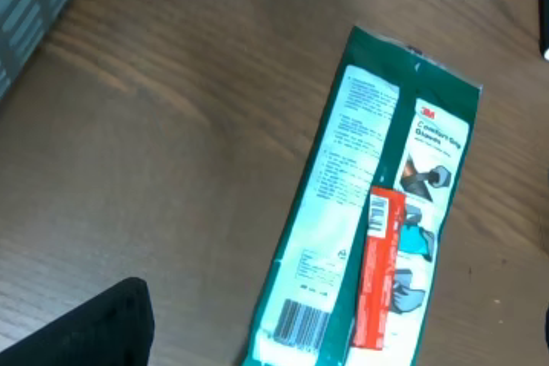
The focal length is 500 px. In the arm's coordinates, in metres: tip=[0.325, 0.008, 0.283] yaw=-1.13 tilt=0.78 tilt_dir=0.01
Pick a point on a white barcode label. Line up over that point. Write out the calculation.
White barcode label: pixel (303, 320)
Going straight down, the gripper lands at: (188, 264)
Gap right in the picture ≈ 0.083 m
Gap up in the picture ≈ -0.039 m
Picture right, in the arm's axes = (cos(yaw), sin(yaw)) = (cos(-1.13), sin(-1.13)) = (0.427, -0.904)
Picture up, in the arm's axes = (-sin(yaw), cos(yaw)) = (0.904, 0.427)
Move = gap right · picture right + gap up · picture up = 0.083 · (0.427, -0.904) + (-0.039) · (0.904, 0.427) = (0.000, -0.092) m
Target = tip + move = (0.325, 0.008) + (0.000, -0.092) = (0.325, -0.084) m
Length of the move = √(0.000² + (-0.092)²) = 0.092 m
Lined up before moving (within 0.02 m)? 0.092 ≥ 0.02, so no
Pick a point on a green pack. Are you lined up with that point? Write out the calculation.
Green pack: pixel (398, 115)
Going straight down, the gripper lands at: (188, 264)
Gap right in the picture ≈ 0.162 m
Gap up in the picture ≈ 0.126 m
Picture right, in the arm's axes = (cos(yaw), sin(yaw)) = (cos(-1.13), sin(-1.13)) = (0.427, -0.904)
Picture up, in the arm's axes = (-sin(yaw), cos(yaw)) = (0.904, 0.427)
Move = gap right · picture right + gap up · picture up = 0.162 · (0.427, -0.904) + 0.126 · (0.904, 0.427) = (0.183, -0.093) m
Target = tip + move = (0.325, 0.008) + (0.183, -0.093) = (0.508, -0.085) m
Length of the move = √(0.183² + (-0.093)²) = 0.205 m
Lined up (within 0.02 m)? 0.205 ≥ 0.02, so no
